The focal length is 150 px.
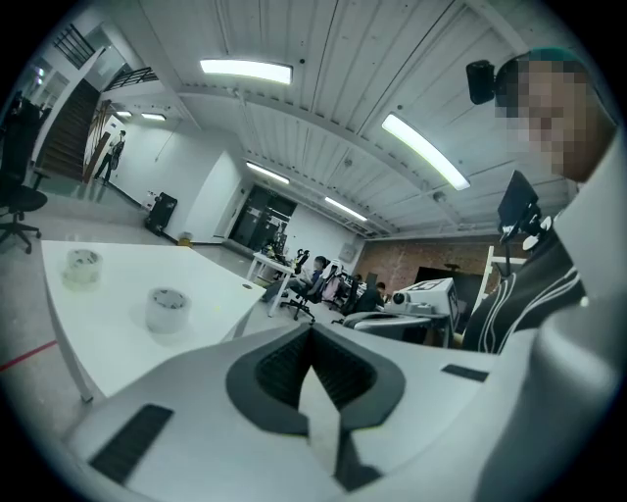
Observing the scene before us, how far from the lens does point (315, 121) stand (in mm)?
1374

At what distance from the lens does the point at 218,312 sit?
349mm

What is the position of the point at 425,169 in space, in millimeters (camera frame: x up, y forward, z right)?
(1005, 1400, 1377)

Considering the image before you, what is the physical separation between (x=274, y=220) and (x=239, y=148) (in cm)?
185.2

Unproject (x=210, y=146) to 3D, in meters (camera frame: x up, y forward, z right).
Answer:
(1.952, 2.069, -1.898)

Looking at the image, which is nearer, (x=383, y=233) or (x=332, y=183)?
(x=332, y=183)

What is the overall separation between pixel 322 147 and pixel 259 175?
2.155 m

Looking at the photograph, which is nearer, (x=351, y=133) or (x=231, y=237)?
(x=351, y=133)

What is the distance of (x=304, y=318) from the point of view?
2.083m

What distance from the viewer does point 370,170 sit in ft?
6.425

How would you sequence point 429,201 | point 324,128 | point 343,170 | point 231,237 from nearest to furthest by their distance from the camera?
point 324,128 < point 429,201 < point 343,170 < point 231,237

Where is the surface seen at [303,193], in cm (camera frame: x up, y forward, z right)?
(141.9, 346.7, -22.7)

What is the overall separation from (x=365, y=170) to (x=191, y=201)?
2941 millimetres

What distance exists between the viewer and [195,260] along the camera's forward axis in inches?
23.34

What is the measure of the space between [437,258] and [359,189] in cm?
185.5

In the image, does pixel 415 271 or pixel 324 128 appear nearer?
pixel 324 128

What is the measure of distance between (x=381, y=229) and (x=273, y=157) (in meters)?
3.090

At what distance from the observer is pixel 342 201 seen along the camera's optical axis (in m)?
3.174

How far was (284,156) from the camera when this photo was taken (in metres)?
2.574

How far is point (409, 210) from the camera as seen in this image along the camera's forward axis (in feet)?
7.776

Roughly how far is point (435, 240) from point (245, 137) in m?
4.006

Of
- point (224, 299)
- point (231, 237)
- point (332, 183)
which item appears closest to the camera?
point (224, 299)

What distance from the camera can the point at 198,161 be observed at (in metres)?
2.049
